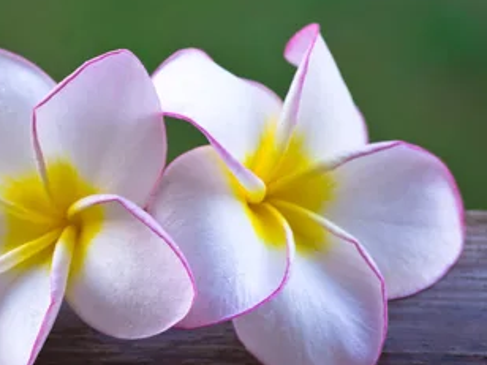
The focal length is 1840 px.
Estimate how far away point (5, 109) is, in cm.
44.6
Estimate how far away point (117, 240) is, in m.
0.420
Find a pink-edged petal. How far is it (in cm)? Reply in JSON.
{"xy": [321, 319], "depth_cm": 42.3}
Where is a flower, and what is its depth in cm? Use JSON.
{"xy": [299, 215], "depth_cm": 44.1}
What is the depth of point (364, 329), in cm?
42.3
